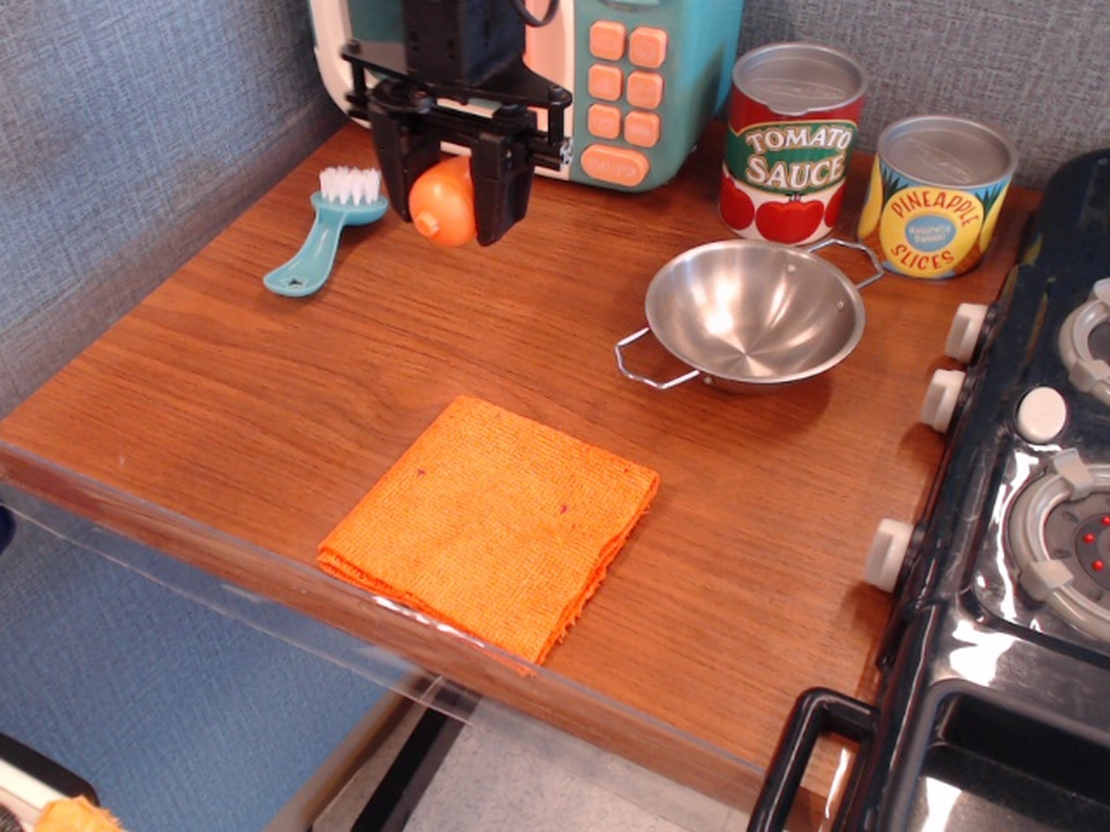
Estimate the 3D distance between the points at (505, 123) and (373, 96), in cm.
6.6
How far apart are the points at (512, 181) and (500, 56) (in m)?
0.048
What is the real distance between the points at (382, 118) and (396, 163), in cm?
2.0
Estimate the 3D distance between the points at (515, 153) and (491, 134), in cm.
1.4
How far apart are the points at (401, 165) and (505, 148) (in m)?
0.056
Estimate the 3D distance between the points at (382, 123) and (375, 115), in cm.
0.4
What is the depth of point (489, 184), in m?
0.415
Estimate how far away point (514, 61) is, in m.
0.413
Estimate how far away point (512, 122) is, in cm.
40.2
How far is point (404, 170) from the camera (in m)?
0.435
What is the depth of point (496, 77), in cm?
40.3
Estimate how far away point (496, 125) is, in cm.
41.2
